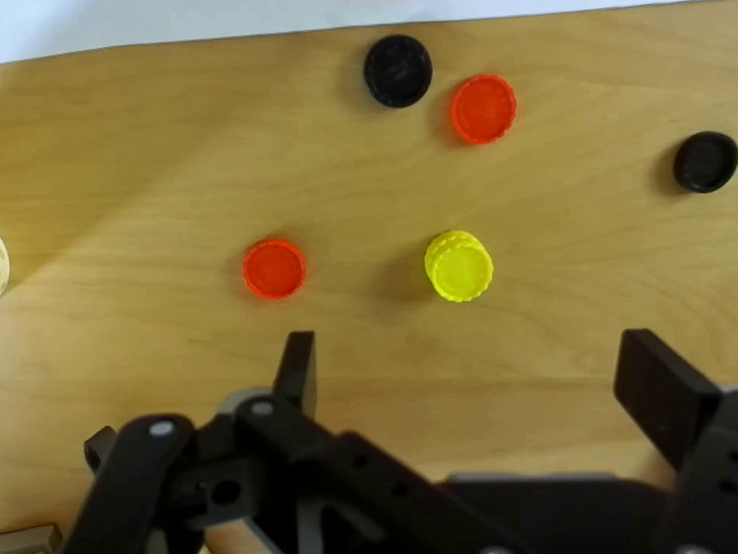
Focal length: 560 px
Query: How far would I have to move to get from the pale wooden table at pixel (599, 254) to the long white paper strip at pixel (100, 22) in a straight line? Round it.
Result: 27 centimeters
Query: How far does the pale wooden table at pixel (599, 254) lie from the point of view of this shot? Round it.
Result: 32 centimeters
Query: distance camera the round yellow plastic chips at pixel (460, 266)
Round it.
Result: 29 centimeters
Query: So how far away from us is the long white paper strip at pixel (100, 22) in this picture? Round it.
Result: 24 centimeters
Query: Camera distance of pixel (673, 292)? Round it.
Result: 33 centimeters
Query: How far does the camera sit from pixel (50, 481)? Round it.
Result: 33 centimeters
